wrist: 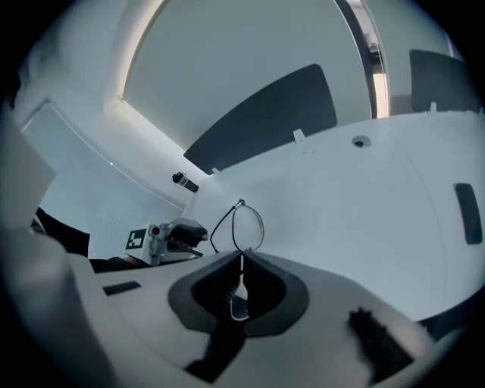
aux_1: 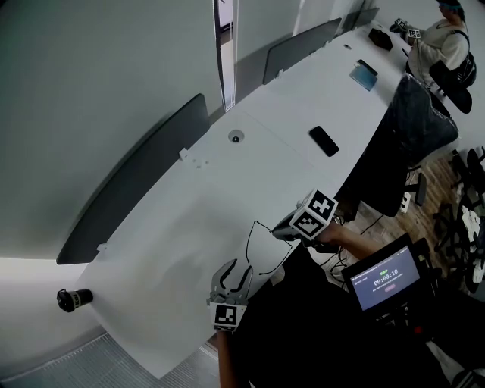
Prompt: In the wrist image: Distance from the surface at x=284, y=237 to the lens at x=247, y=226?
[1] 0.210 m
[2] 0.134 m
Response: [2]

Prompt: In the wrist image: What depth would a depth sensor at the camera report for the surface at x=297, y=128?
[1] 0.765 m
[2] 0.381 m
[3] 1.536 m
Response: [2]

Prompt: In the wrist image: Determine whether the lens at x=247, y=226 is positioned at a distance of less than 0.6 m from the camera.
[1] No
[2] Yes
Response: [2]

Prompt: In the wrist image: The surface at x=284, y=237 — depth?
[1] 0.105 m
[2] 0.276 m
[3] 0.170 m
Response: [2]

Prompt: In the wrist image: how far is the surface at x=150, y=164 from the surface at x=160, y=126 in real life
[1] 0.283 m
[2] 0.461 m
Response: [1]

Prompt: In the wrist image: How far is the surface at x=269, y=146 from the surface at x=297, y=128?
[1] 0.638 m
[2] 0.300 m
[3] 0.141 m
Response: [3]

